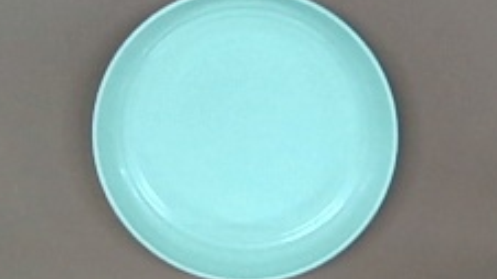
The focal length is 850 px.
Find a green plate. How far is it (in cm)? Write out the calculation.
Location: (245, 135)
Edge pixels: (93, 136), (399, 136)
Apparent size = 399 - 93 = 306 px
Real size: about 20.0 cm
Distance = focal length * real size / apparent size = 850 * 20.0 / 306 = 55.6 cm
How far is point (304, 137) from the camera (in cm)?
57.4
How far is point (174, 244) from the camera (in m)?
0.579
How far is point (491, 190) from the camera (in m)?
0.581
